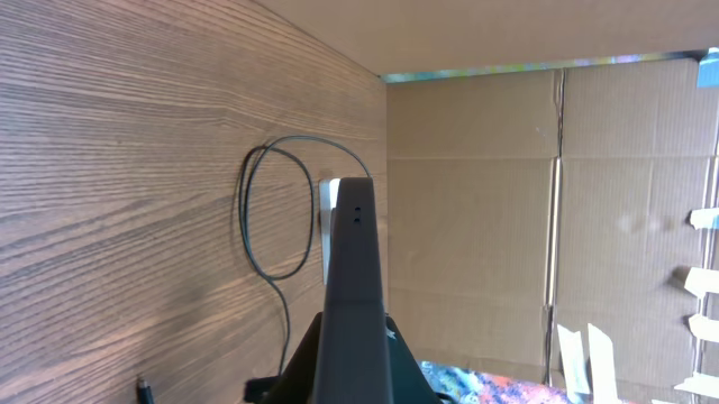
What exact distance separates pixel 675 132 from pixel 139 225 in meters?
1.039

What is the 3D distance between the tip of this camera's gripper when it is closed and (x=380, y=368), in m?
0.030

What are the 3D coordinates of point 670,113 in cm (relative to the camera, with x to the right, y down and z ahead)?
(69.0, -19.8, 80.6)

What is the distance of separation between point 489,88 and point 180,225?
0.815m

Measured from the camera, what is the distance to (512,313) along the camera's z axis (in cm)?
97.3

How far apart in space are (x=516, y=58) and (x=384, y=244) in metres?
0.583

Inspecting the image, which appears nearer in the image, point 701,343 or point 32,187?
point 32,187

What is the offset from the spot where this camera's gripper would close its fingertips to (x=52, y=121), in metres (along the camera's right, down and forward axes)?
(-0.239, -0.097, 0.186)

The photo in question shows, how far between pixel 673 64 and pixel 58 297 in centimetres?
112.3

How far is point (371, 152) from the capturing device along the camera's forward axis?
3.077ft

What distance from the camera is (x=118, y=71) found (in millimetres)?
328

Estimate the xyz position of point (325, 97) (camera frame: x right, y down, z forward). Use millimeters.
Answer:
(-68, -201, 696)

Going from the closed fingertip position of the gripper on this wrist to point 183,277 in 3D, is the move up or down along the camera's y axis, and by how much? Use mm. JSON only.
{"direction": "down", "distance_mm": 49}

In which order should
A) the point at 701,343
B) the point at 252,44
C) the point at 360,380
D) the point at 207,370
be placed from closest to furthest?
the point at 360,380 → the point at 207,370 → the point at 252,44 → the point at 701,343

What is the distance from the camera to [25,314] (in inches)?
10.60

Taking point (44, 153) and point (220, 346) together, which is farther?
point (220, 346)

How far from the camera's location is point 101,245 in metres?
0.319

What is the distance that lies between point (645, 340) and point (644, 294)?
4.49 inches

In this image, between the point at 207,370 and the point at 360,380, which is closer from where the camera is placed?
the point at 360,380

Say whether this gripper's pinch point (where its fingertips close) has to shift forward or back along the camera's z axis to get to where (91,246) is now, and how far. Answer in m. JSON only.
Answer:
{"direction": "forward", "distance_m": 0.215}

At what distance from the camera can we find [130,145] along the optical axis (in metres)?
0.341

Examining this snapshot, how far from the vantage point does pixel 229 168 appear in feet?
1.525

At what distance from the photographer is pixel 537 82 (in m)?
0.891

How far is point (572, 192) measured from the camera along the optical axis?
35.12 inches

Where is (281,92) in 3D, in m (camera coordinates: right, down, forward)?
(-0.123, -0.171, 0.565)

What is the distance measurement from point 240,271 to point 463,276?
695 mm

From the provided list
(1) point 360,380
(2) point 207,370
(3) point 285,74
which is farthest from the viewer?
(3) point 285,74
